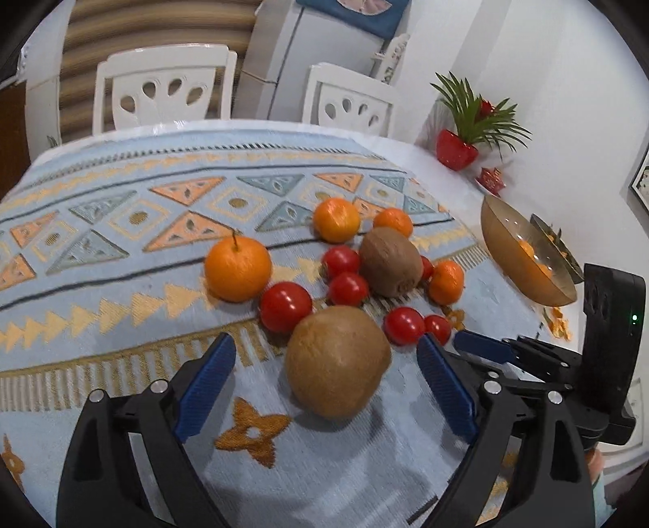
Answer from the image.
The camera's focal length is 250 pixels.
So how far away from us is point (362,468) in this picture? Approx. 0.112 metres
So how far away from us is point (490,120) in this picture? Approx. 0.578 metres
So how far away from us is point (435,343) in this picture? Approx. 0.100 metres
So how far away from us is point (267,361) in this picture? Approx. 0.144 metres
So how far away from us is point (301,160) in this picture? Approx. 0.328 metres
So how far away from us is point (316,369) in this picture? Approx. 0.104 metres
